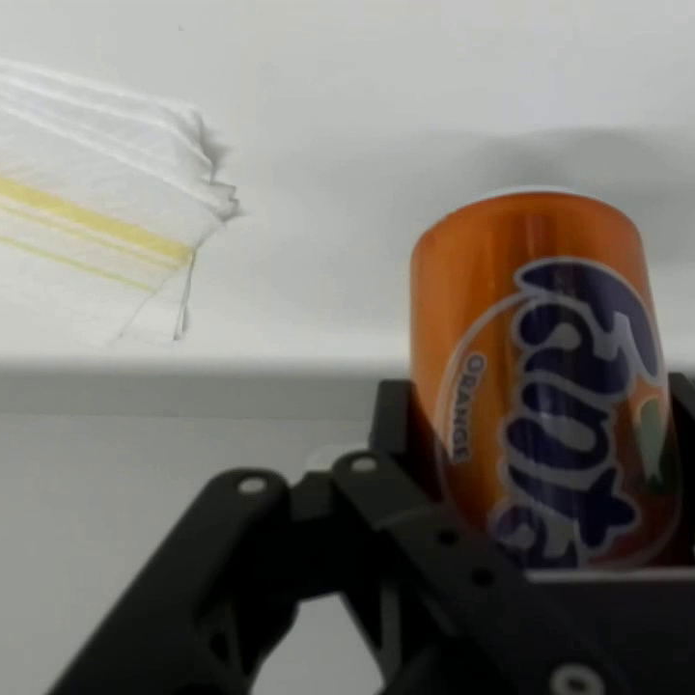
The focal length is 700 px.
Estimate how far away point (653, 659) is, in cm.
8.2
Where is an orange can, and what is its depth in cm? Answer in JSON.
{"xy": [538, 363], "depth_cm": 13.4}
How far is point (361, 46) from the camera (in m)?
0.17
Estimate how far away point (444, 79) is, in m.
0.18
